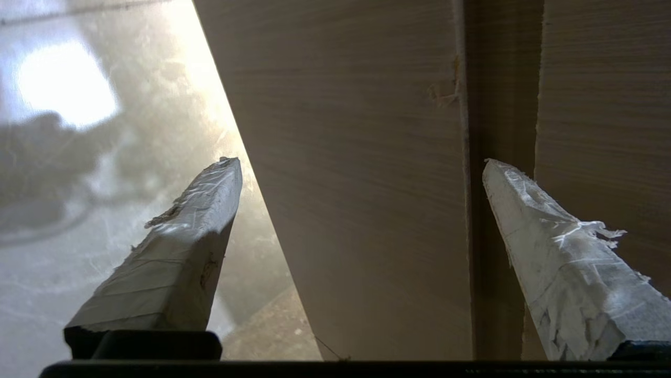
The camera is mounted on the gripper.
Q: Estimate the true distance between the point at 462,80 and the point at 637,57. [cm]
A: 6.4 cm
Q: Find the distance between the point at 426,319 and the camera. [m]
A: 0.272 m
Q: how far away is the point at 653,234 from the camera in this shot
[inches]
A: 5.0 in
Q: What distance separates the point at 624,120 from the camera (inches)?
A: 4.6 in
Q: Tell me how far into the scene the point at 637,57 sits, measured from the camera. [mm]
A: 108 mm
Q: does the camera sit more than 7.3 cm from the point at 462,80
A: yep
